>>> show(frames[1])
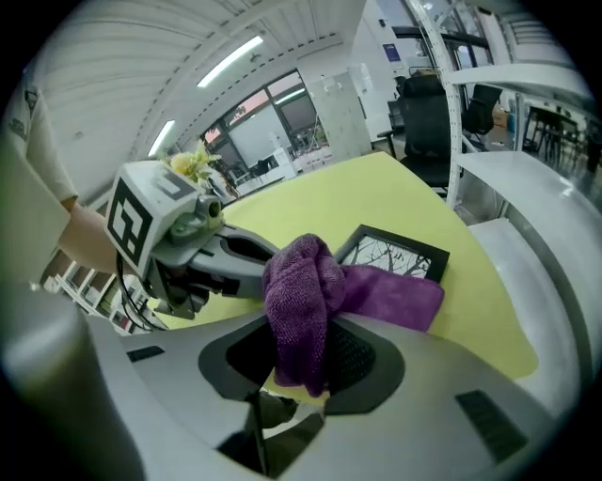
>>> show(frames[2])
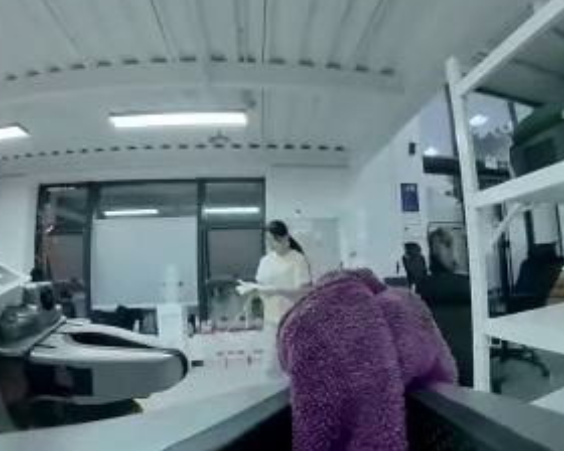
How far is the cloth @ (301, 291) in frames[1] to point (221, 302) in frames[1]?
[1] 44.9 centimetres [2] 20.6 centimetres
2
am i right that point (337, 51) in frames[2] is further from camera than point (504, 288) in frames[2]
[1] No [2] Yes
1
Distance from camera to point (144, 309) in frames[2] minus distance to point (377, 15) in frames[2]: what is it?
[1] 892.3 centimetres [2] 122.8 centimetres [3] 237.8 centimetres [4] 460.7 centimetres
3
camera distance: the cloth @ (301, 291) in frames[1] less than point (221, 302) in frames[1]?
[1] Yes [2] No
1
